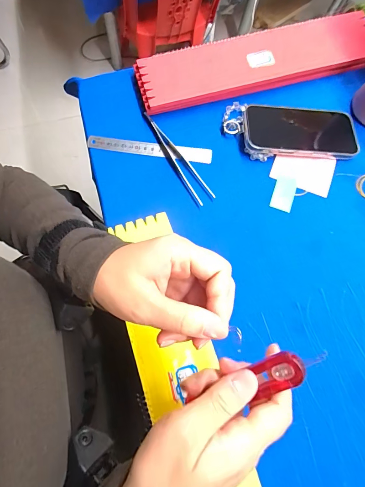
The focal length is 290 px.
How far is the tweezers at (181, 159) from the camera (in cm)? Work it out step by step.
Edge pixels: (145, 116), (215, 198)
Real size across the view: about 14.9 cm
Size in pixels = sqrt((215 - 145)^2 + (198 - 116)^2) = 108 px
Depth = focal length * real size / size in pixels = 290 * 14.9 / 108 = 40.0 cm
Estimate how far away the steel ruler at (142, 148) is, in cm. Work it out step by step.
Edge pixels: (87, 142), (212, 157)
Real size across the view: about 17.7 cm
Size in pixels = sqrt((212 - 87)^2 + (157 - 142)^2) = 126 px
Depth = focal length * real size / size in pixels = 290 * 17.7 / 126 = 40.7 cm
